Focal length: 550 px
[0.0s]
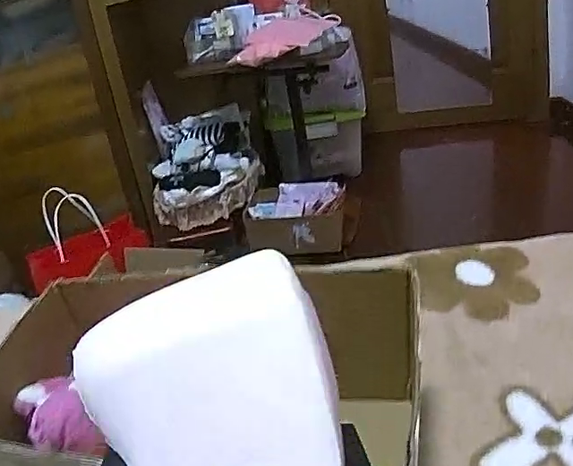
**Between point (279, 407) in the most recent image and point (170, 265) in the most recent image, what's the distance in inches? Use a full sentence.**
The distance of point (279, 407) in the most recent image from point (170, 265) in the most recent image is about 34.2 inches.

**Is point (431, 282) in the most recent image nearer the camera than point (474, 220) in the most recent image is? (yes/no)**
yes

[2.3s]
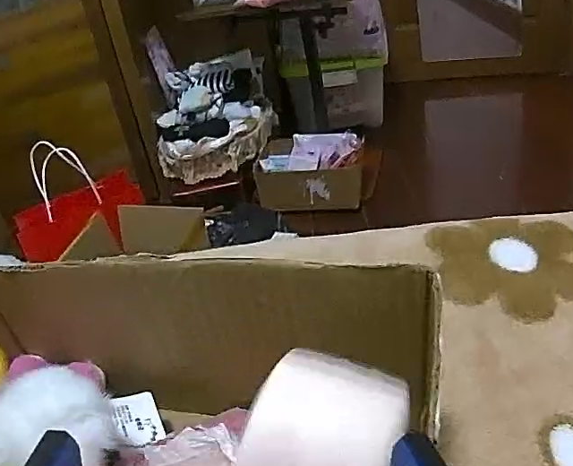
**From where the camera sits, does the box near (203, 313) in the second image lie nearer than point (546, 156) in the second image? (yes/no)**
yes

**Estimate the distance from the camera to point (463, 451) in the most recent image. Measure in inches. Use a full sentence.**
Seen from the camera, point (463, 451) in the most recent image lies at a depth of 9.8 inches.

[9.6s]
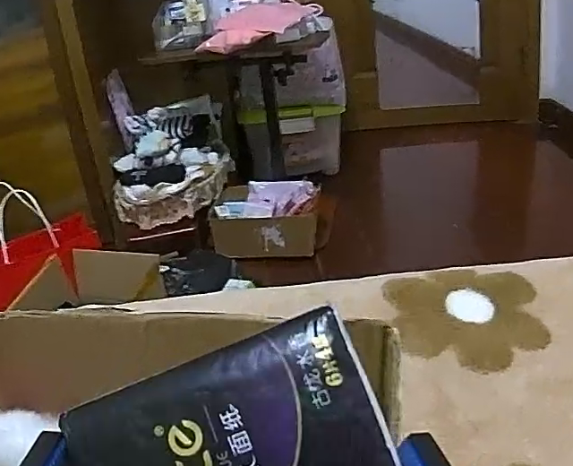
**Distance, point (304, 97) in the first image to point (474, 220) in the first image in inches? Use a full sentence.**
In the real scene, point (304, 97) in the first image and point (474, 220) in the first image are separated by 22.8 inches, point to point.

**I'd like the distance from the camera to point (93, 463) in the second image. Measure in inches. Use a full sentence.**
The distance from the camera to point (93, 463) in the second image comes out to 7.4 inches.

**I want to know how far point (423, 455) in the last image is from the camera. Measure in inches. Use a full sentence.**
As far as I can tell, point (423, 455) in the last image is 3.8 inches from the camera.

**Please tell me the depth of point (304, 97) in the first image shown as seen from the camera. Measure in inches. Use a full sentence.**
Along the camera's viewing axis, point (304, 97) in the first image shown is 59.9 inches out.

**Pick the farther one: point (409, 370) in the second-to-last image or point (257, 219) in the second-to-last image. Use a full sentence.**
Depth comparison of point (409, 370) in the second-to-last image and point (257, 219) in the second-to-last image: the farther is point (257, 219) in the second-to-last image.

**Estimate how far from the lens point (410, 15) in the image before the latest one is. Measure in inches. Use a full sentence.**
The camera sees point (410, 15) in the image before the latest one at a depth of 68.8 inches.

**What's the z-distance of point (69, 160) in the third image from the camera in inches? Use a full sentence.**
The distance between the lens and point (69, 160) in the third image is 52.7 inches.

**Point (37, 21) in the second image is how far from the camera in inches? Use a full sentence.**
The camera is separated from point (37, 21) in the second image by 48.2 inches.

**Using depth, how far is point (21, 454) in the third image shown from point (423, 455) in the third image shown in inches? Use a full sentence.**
distance from point (21, 454) in the third image shown to point (423, 455) in the third image shown is roughly 6.2 inches

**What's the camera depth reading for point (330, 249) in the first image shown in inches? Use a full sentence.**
The estimated depth of point (330, 249) in the first image shown from the camera is 52.5 inches.

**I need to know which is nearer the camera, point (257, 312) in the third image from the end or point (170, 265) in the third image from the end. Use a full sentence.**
Between point (170, 265) in the third image from the end and point (257, 312) in the third image from the end, the nearer to the camera turns out to be point (257, 312) in the third image from the end.

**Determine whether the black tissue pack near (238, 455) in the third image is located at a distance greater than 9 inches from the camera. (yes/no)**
no

